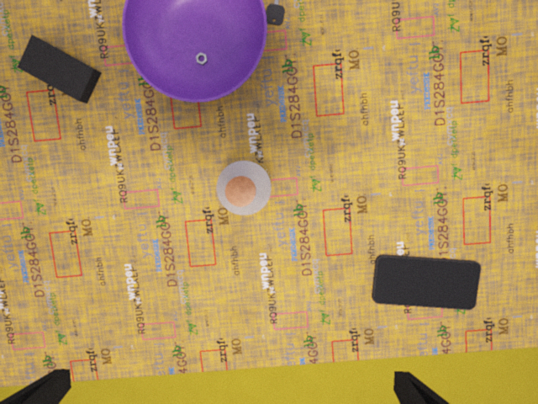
<question>Could you tell me the side and height adjustment to line the gripper up with the nut at pixel column 202, row 62?
(1) left: 7.6cm, up: 18.7cm (2) left: 7.6cm, down: 18.7cm (3) right: 7.6cm, up: 18.7cm (4) right: 7.6cm, down: 18.7cm</question>
<answer>(1) left: 7.6cm, up: 18.7cm</answer>
<question>Where is pixel column 308, row 55 relative to my fingertips, in my own frame?
(1) left: 6.2cm, down: 19.9cm, forward: 38.5cm (2) right: 6.2cm, up: 19.9cm, forward: 38.5cm (3) right: 6.2cm, down: 19.9cm, forward: 38.5cm (4) left: 6.2cm, up: 19.9cm, forward: 38.5cm</question>
<answer>(2) right: 6.2cm, up: 19.9cm, forward: 38.5cm</answer>
<question>In the left-right direction, how far is pixel column 219, row 226 from the fingers?
(1) right: 5.8cm (2) left: 5.8cm</question>
<answer>(2) left: 5.8cm</answer>
<question>Gripper needs to go left or right to reach pixel column 169, row 304?
(1) right (2) left</question>
<answer>(2) left</answer>
<question>Before grasping, in my camera's picture, do I need to go up or down to point straight at the bottle at pixel column 244, row 187?
(1) down (2) up</question>
<answer>(2) up</answer>
<question>What forward advance puts the fingertips level with the nut at pixel column 202, row 62?
(1) 157.5cm (2) 37.6cm (3) 76.9cm</question>
<answer>(2) 37.6cm</answer>
